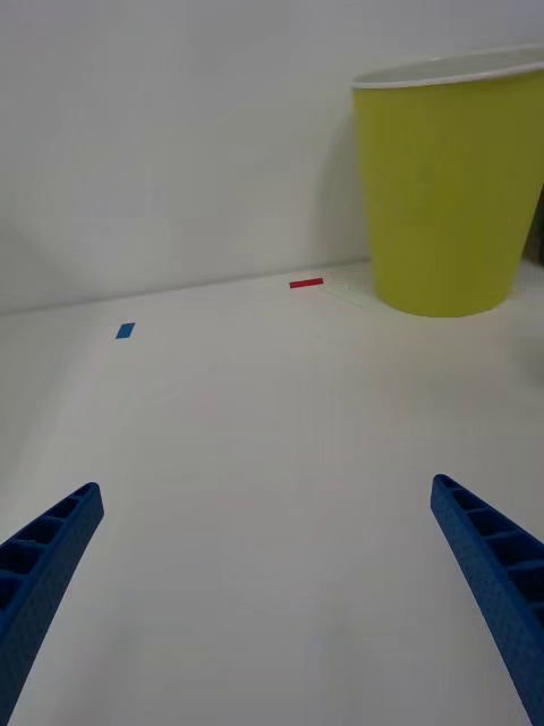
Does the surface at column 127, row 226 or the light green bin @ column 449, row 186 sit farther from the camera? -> I'd go with the surface at column 127, row 226.
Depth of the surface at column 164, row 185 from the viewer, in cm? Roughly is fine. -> Looks like 57 cm.
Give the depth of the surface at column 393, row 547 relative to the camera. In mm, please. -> It's about 270 mm away.
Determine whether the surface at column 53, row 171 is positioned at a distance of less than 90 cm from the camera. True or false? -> True
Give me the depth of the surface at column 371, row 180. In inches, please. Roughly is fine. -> Close to 18 in.
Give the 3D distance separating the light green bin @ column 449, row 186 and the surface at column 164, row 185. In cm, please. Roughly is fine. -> Somewhere around 35 cm.
